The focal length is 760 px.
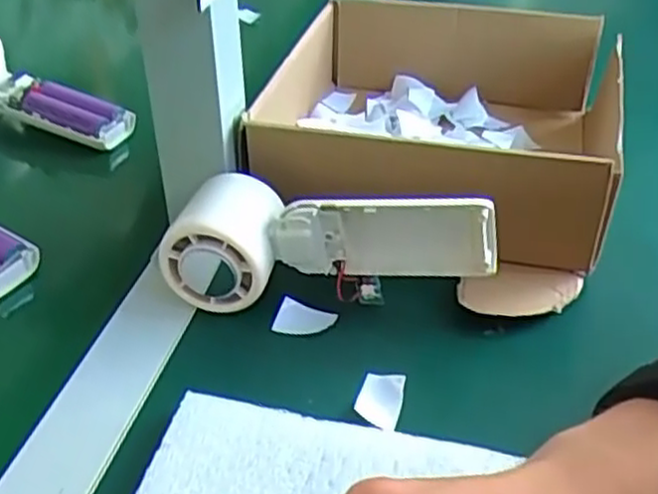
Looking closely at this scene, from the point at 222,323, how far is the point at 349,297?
6.8 cm

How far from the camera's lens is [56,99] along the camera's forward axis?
544 millimetres

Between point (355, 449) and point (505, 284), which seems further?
point (505, 284)

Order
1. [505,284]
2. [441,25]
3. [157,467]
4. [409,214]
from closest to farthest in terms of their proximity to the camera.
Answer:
[157,467], [409,214], [505,284], [441,25]

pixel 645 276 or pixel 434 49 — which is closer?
pixel 645 276

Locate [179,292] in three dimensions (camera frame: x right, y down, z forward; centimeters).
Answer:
(-7.8, 2.4, 39.3)

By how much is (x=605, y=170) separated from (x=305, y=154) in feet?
0.510

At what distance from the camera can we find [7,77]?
55.8 centimetres

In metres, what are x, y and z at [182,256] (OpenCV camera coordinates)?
(-0.074, 0.005, 0.383)

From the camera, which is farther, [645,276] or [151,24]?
[645,276]

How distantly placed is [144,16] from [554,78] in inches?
14.85

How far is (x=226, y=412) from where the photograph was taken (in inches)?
13.03

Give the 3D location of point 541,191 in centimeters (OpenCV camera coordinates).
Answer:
(10.9, -2.8, 38.7)

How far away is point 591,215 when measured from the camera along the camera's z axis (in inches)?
15.41

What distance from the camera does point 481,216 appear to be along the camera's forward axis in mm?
354

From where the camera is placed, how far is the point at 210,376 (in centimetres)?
38.0

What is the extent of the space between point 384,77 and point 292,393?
42.2 cm

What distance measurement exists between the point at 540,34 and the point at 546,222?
8.79 inches

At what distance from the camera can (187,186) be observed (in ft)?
1.397

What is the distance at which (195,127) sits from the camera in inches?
16.03

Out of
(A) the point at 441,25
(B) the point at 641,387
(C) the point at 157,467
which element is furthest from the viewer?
(A) the point at 441,25

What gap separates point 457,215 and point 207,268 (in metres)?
0.127

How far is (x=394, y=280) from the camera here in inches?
15.36
